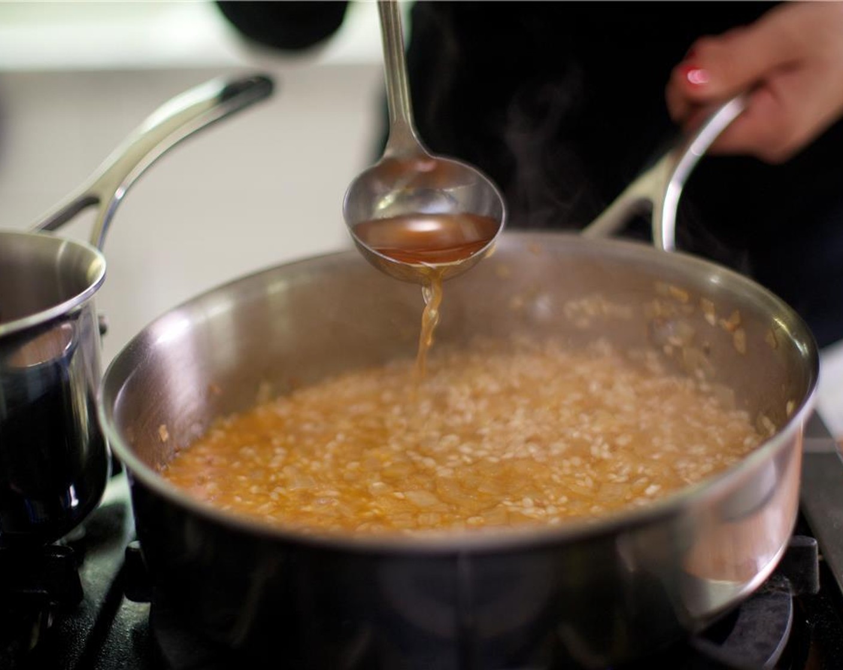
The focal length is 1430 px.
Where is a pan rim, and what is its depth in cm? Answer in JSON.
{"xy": [471, 539], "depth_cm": 50.6}
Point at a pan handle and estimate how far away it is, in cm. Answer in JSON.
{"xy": [153, 146], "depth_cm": 72.4}
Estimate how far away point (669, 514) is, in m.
0.520
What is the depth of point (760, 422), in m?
0.733
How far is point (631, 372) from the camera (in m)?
0.819
